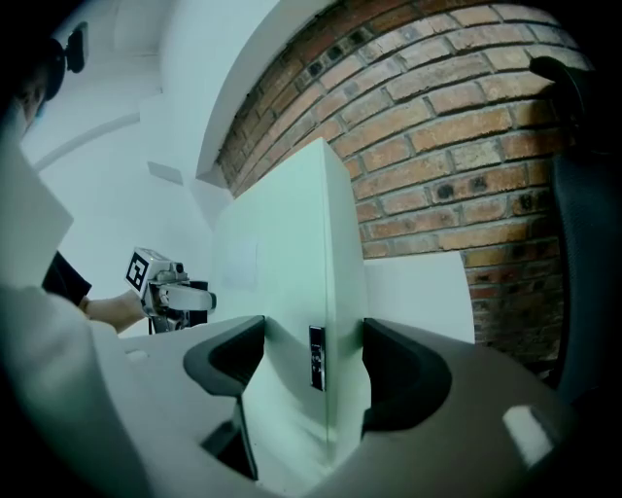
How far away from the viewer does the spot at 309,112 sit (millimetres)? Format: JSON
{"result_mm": 317}

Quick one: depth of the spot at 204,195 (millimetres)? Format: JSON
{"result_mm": 670}

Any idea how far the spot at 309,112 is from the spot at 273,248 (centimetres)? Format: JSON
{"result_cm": 42.2}

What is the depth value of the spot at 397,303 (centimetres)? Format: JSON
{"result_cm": 26.0}

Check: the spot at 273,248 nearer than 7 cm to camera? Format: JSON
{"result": false}

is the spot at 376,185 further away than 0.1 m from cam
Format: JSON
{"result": true}

